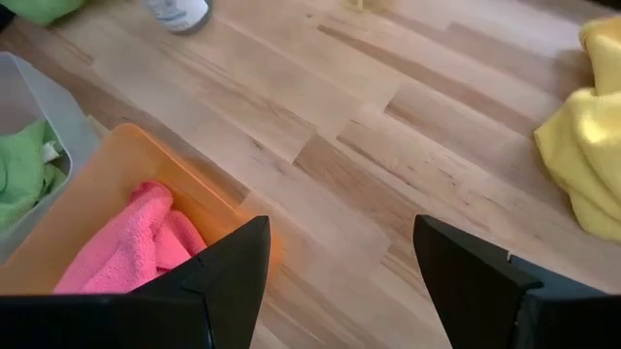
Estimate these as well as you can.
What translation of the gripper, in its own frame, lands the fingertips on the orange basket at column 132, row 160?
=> 19.0 cm left; 3.7 cm down; 19.4 cm forward
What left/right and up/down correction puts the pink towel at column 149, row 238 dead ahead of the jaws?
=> 14.8 cm left; 8.4 cm down
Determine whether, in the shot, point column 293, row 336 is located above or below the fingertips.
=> below
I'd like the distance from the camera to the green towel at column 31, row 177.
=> 31.6 cm
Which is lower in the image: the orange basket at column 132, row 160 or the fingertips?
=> the fingertips
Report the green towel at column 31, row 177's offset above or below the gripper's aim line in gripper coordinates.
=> 5.7 cm down
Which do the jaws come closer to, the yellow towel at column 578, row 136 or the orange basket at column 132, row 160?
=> the yellow towel
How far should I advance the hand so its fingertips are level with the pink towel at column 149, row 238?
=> 12.8 cm
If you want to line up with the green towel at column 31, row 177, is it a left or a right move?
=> left
